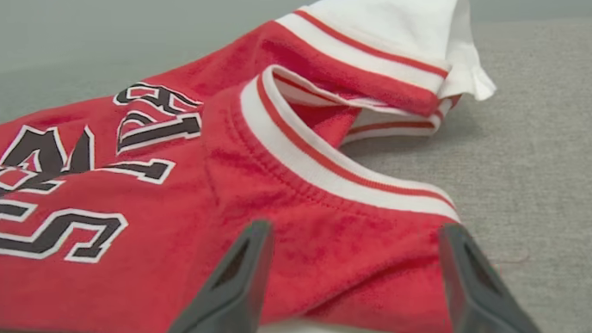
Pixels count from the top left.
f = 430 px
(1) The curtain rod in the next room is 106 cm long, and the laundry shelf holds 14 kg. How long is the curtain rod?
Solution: 106 cm
(2) Depth estimate for the spot at pixel column 109, row 117, please.
Solution: 258 millimeters.
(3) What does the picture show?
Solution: A red jersey with white trim and black-and-white lettering lies on a grey surface, with dark gripper fingers in front of it.
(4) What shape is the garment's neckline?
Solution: The neckline is curved.
(5) I need to know which of the spot at pixel column 9, row 297 and the red shoulder near column 345, row 267 is farther from the camera.
Solution: The spot at pixel column 9, row 297.
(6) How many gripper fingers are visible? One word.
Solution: Two
